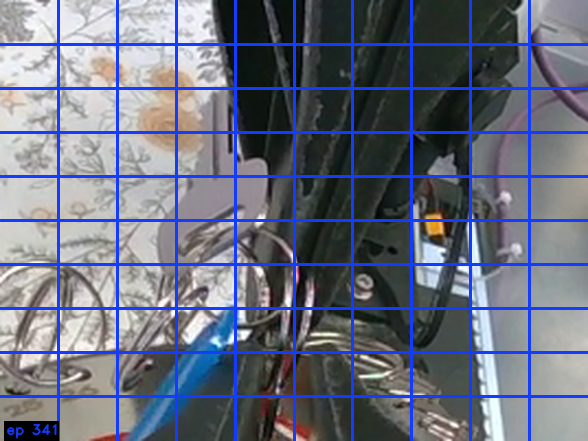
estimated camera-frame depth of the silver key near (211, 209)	16.8 centimeters
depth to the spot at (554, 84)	65.2 centimeters
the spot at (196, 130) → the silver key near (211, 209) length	34.4 centimeters
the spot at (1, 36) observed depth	50.0 centimeters
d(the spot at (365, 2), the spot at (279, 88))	3.5 centimeters
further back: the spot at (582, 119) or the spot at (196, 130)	the spot at (582, 119)
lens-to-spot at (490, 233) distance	53.7 centimeters
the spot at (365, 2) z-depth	13.5 centimeters
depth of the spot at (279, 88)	16.5 centimeters
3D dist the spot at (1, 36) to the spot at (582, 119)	44.9 centimeters
